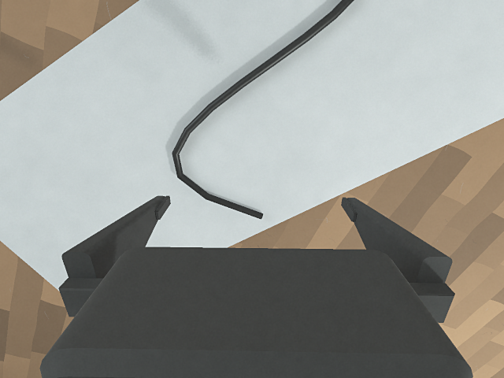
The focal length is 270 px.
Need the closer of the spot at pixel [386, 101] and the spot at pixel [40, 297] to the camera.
spot at pixel [386, 101]
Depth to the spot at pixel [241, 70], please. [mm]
208
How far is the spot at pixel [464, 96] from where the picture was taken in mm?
219
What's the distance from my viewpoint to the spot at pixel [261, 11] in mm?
191
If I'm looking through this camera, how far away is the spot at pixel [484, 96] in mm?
220
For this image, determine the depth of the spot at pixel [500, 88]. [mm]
217
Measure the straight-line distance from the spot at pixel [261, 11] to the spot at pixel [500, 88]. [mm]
203
